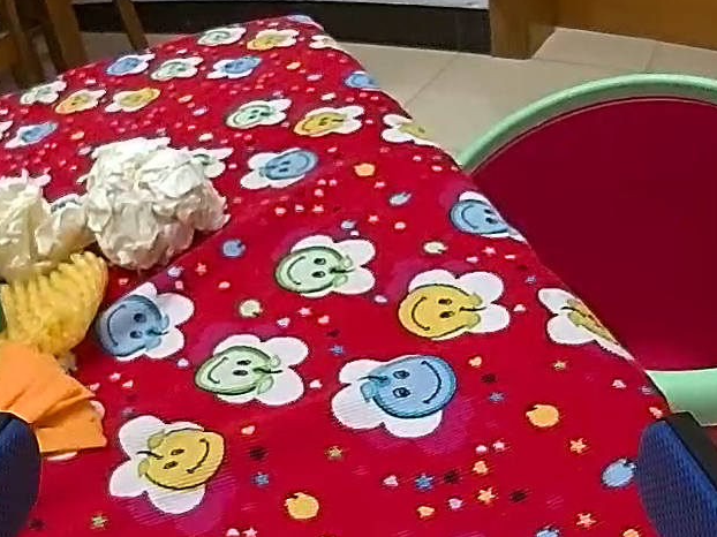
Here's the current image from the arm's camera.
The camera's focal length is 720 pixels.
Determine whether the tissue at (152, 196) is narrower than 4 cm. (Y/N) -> N
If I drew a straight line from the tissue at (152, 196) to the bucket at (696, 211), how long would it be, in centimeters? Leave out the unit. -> 34.2
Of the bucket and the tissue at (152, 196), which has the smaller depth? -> tissue
